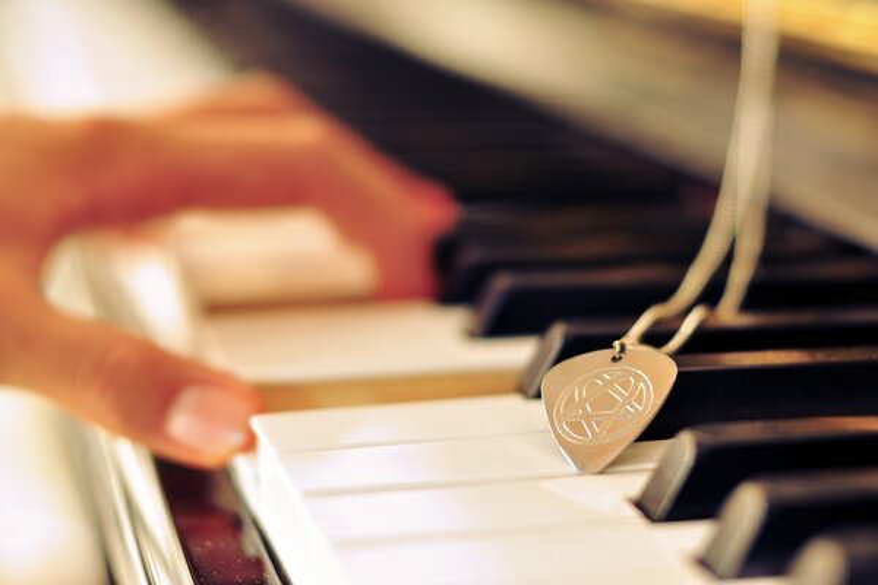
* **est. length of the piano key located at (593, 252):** 8.9 cm
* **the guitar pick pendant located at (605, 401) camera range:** 30.8 cm
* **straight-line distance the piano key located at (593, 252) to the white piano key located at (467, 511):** 14.1 cm
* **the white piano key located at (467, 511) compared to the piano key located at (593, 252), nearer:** the white piano key
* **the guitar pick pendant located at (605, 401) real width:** 2.3 cm
